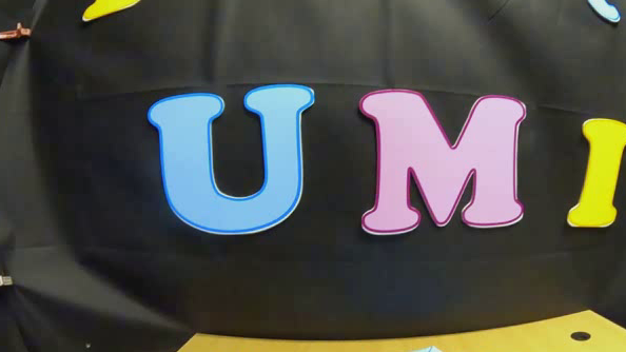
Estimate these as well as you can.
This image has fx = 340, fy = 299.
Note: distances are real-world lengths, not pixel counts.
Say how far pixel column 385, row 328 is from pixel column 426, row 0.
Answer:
approximately 834 mm
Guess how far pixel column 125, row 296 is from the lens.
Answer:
approximately 686 mm
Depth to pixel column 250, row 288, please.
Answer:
approximately 674 mm
